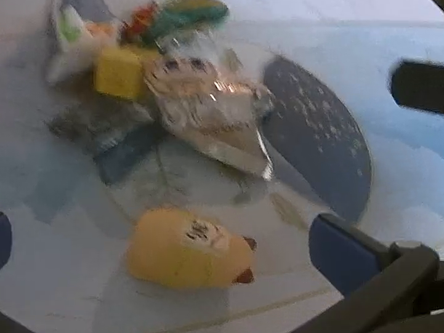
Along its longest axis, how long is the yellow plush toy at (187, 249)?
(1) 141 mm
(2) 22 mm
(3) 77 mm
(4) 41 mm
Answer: (3) 77 mm
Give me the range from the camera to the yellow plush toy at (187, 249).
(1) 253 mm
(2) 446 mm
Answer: (1) 253 mm
